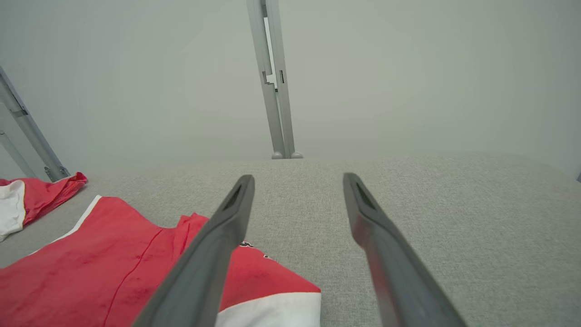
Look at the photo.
### What's the range from the camera to the spot at pixel column 363, row 172?
approximately 368 mm

### Looking at this photo, what's the depth of the spot at pixel column 368, row 159?
approximately 410 mm

### Say how far the spot at pixel column 284, row 242 is from the spot at pixel column 352, row 100.
approximately 506 mm

### Say the depth of the spot at pixel column 284, row 242.
approximately 255 mm

### Compare the depth of the spot at pixel column 210, row 258 and the spot at pixel column 352, row 100; which is closer to the camera?
the spot at pixel column 210, row 258

### Along the viewing direction, how far away is the spot at pixel column 302, row 59?
approximately 611 mm

### Distance of the spot at pixel column 532, row 12 from the lens?
approximately 485 mm

